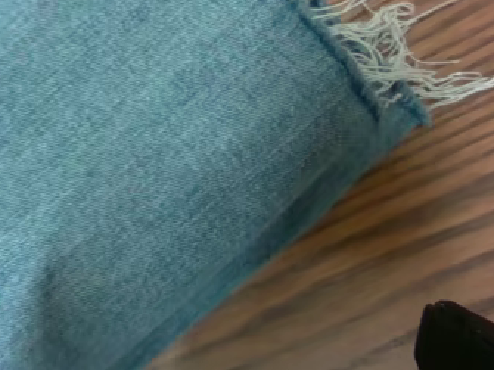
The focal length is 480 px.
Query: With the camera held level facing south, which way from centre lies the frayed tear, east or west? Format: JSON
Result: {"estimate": "west"}
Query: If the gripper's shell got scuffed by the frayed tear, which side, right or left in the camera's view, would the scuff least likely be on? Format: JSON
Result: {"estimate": "left"}
